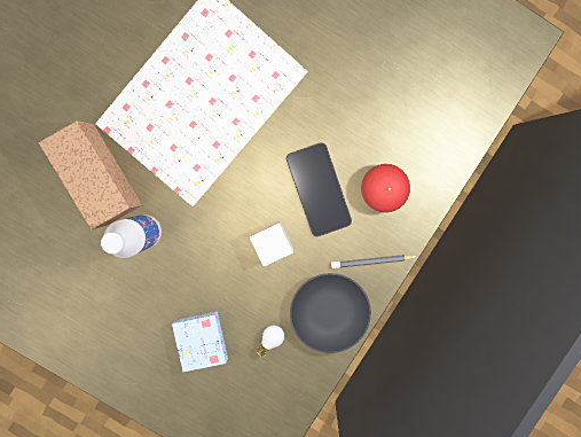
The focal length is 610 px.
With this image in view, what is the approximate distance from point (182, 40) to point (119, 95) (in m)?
0.139

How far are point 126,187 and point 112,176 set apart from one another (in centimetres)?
4.2

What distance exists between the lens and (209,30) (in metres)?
1.025

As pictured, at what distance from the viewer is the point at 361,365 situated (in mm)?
1789

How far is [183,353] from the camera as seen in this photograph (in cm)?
103.6

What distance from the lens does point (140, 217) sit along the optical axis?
0.999m

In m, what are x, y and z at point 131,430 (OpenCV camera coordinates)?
(-0.479, 0.639, 1.857)

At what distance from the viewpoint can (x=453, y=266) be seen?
1.519 meters

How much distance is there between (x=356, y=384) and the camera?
1714 mm

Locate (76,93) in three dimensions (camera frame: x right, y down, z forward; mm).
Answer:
(-354, -206, 1038)

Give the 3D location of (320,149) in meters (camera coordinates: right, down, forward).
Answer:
(0.050, -0.114, 1.026)

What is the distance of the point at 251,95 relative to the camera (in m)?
1.031

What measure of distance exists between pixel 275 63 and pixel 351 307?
43.1cm

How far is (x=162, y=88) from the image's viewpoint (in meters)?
1.034

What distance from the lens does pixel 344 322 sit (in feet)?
3.449

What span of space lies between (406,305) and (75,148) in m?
1.055
